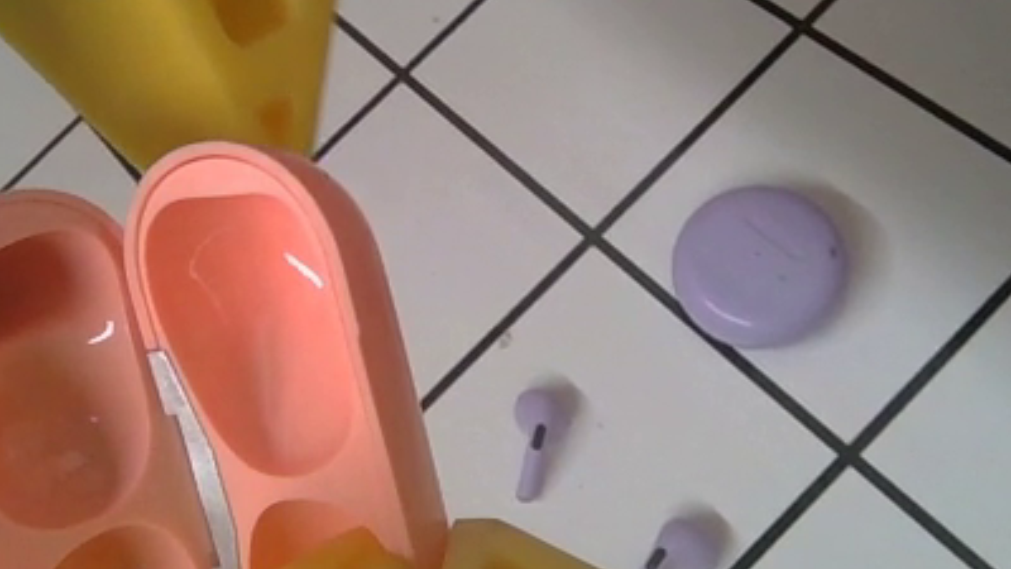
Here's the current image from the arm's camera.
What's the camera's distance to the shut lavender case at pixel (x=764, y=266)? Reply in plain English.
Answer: The distance from the camera to the shut lavender case at pixel (x=764, y=266) is 286 mm.
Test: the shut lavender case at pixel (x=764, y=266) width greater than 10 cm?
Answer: no
